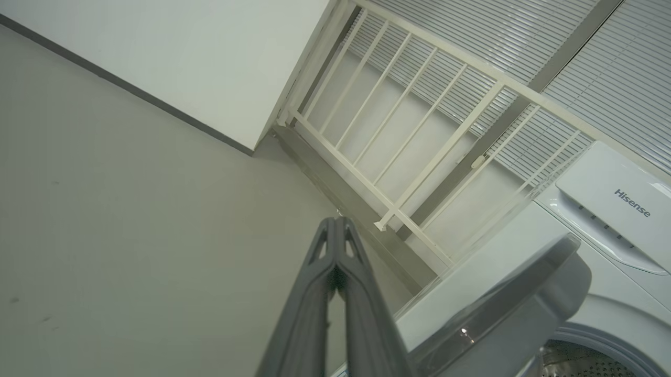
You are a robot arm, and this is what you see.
1. From where this photo was taken, how far away is the surface at (x=577, y=191)?
A: 33 cm
B: 133 cm
C: 66 cm
D: 268 cm
A
2. Could you check if the surface at (x=558, y=201) is closer to the camera than 50 cm?
A: No
B: Yes
B
